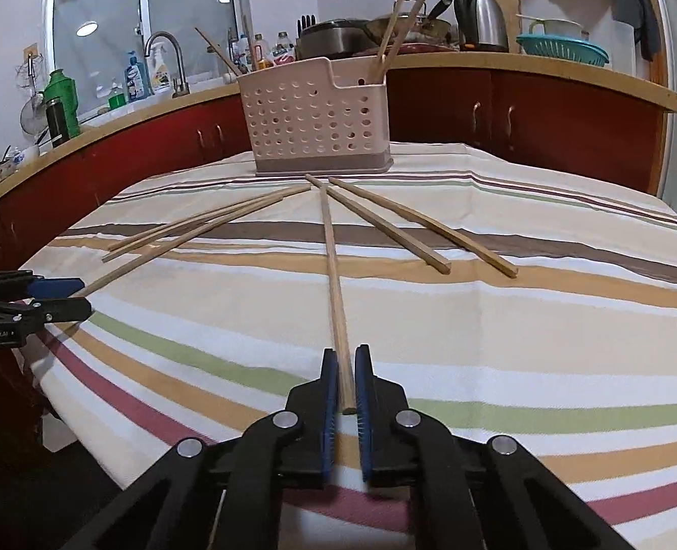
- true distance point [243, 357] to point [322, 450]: 8.7 cm
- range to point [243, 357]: 14.1 cm
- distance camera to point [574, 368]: 10.5 cm
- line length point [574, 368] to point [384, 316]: 9.8 cm
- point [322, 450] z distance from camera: 6.5 cm
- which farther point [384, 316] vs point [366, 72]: Point [366, 72]
